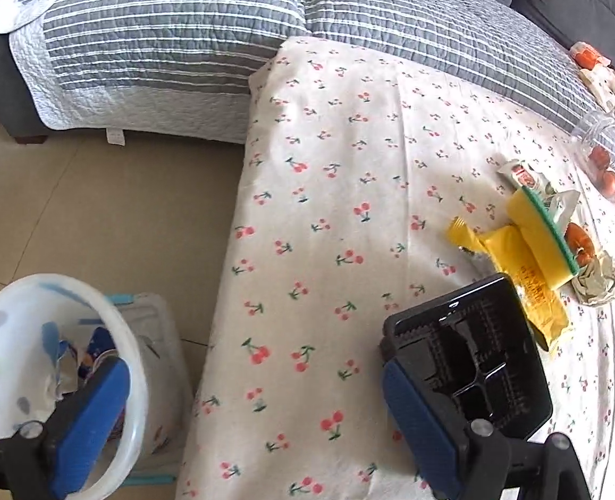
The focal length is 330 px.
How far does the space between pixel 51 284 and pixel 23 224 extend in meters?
0.54

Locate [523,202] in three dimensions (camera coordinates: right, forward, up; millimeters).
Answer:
(185, 231, 42)

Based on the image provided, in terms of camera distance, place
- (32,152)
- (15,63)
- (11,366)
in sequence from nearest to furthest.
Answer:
(11,366)
(15,63)
(32,152)

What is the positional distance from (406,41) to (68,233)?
687mm

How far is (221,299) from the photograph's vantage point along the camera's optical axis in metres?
0.21

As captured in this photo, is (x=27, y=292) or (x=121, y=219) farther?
(x=121, y=219)

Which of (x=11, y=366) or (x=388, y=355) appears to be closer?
(x=388, y=355)

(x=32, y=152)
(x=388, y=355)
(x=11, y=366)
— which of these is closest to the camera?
(x=388, y=355)

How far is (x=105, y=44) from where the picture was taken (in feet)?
1.23

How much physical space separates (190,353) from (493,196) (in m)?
0.47

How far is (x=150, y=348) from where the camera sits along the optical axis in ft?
0.91

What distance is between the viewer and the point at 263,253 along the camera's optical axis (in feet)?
0.74

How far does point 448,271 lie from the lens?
0.769 feet

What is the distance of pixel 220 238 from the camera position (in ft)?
1.89

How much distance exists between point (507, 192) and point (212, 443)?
0.34m

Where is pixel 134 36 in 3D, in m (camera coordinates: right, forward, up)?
(-0.246, 0.372, 0.336)

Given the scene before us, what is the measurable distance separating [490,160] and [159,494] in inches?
24.95

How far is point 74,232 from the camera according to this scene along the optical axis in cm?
53.1

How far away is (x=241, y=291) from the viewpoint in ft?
0.69

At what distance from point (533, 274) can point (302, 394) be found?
0.719ft

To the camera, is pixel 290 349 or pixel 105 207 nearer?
pixel 290 349

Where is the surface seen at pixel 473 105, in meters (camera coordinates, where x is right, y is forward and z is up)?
(0.218, 0.351, 0.184)

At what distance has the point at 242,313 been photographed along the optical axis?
0.20 meters
